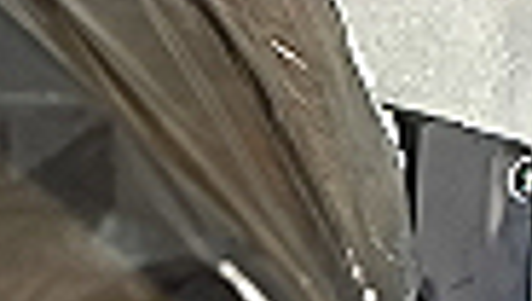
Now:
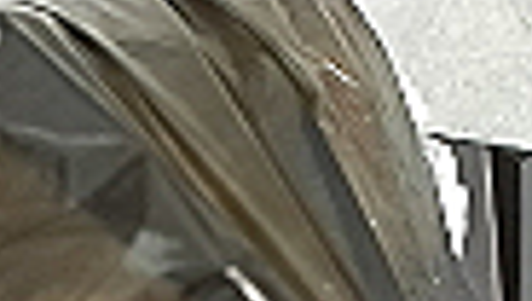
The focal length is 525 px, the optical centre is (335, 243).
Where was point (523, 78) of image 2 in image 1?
[431, 38]
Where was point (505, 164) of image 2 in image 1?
[408, 128]
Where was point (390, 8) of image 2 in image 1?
out of view
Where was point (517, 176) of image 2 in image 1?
[414, 140]
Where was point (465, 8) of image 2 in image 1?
out of view
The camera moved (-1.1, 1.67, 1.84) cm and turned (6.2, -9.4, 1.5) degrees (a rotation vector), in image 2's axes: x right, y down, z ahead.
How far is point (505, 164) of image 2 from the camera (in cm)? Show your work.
Same point in image 1: (408, 128)
Lens distortion: small
With the camera's turn undone = (408, 128) rotated by (-6.2, 9.4, -1.5) degrees = (494, 180)
Shift in y = 180 - 164 = 16 px
Pixels from centre = 180 - 243 = -63 px
Depth = (focal length * move down - pixels from centre * move ahead) / shift = (525 * 1.67 - (-63) * 1.84) / 16 = (876.75 - (-115.92)) / 16 = 992.67 / 16 = 62.0 cm
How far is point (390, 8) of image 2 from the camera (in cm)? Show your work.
Same point in image 1: out of view, so can't triangulate
Depth ~ 83.7 cm
